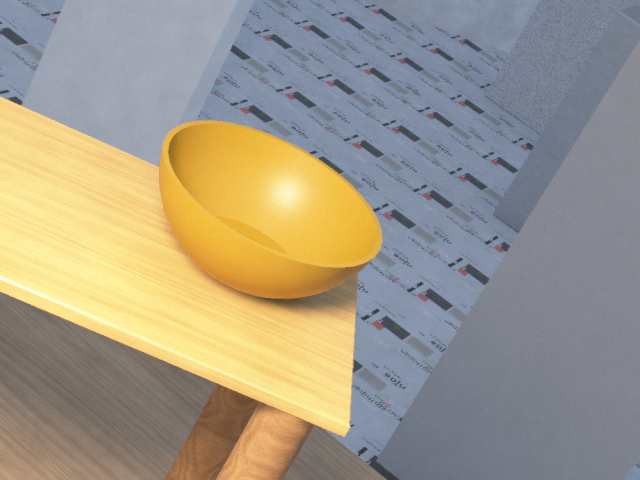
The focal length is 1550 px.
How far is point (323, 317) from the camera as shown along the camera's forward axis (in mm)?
792

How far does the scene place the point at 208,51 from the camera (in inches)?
99.04

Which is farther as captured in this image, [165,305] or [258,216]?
[258,216]

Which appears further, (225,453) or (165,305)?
(225,453)

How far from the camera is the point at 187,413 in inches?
43.81

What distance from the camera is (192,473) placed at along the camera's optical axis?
90.5 cm

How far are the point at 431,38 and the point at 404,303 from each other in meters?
1.399

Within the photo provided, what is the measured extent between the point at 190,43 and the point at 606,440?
3.045 ft

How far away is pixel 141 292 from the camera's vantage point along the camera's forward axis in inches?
28.92

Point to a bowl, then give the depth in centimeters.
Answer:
(263, 210), 82.9 centimeters

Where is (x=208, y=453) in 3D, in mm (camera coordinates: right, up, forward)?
(-64, -123, 897)

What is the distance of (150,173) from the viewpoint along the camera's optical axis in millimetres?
833

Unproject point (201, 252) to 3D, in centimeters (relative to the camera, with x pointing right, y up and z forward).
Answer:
(-5.7, -0.6, 74.4)

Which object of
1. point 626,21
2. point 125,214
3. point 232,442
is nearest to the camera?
point 125,214

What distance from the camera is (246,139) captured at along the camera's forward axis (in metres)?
0.823

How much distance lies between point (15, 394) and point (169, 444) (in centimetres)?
11.2

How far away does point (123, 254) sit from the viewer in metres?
0.755

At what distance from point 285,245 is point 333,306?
44 mm
